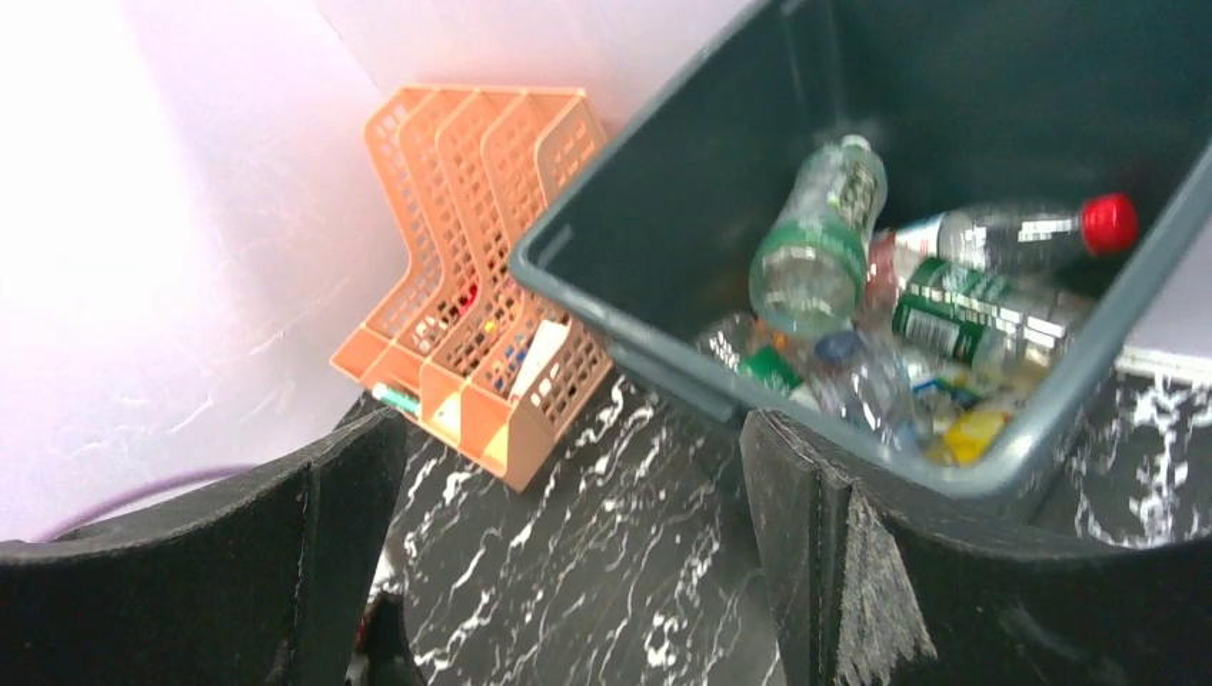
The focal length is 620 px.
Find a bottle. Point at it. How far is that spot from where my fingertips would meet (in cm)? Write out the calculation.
Where the fingertips would meet: at (572, 421), depth: about 14.9 cm
Bottle: at (809, 260), depth: about 34.3 cm
Forward = object depth - fingertip depth = 34.3 - 14.9 = 19.4 cm
Right of the fingertips: about 12.1 cm
Down from the fingertips: about -6.6 cm
Total distance = sqrt(forward^2 + right^2 + down^2) = sqrt(19.4^2 + 12.1^2 + (-6.6)^2) = 23.8 cm
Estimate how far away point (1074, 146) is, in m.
0.388
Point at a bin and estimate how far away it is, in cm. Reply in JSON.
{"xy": [1016, 99], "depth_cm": 39.2}
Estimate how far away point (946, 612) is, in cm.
6.3
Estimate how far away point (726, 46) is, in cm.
40.2
